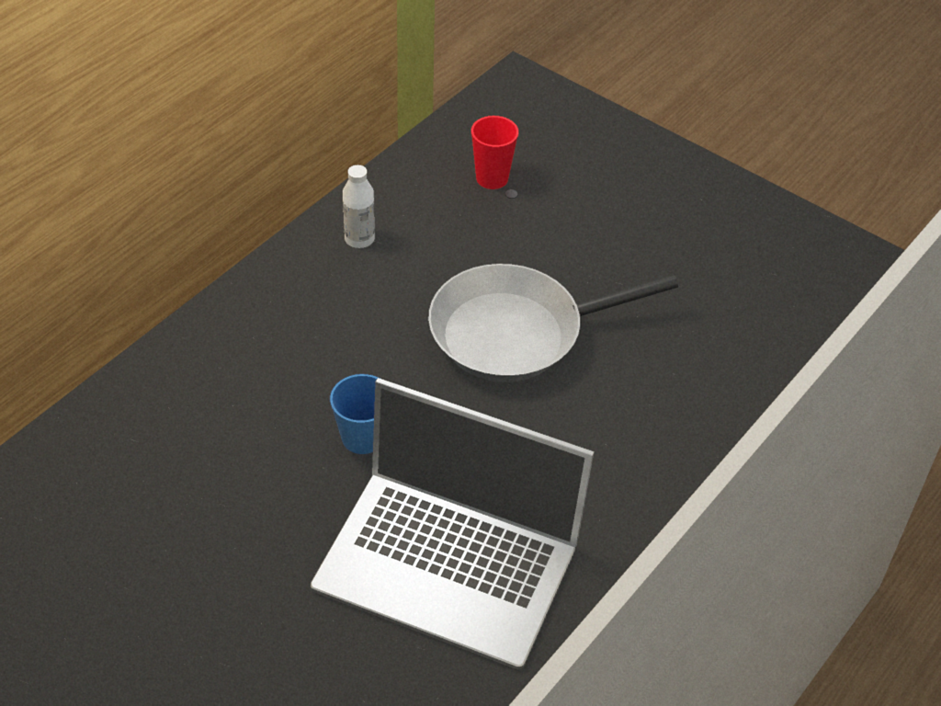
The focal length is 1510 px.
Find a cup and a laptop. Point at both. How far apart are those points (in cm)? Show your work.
Cup: pixel (493, 150), depth ≈ 257.2 cm
Laptop: pixel (459, 526), depth ≈ 216.0 cm
Gap across the image ≈ 59.6 cm
Depth gap = 257.2 − 216.0 = 41.2 cm
Straight-line distance = √(gap across the image² + depth gap²) = √(59.6² + 41.2²) = 72.5 cm
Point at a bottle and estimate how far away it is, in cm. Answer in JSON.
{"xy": [358, 209], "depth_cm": 247.9}
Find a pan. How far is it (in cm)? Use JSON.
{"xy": [515, 319], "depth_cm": 244.3}
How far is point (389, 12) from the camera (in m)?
3.07
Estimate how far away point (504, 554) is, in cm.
213.0
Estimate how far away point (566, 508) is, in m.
2.10
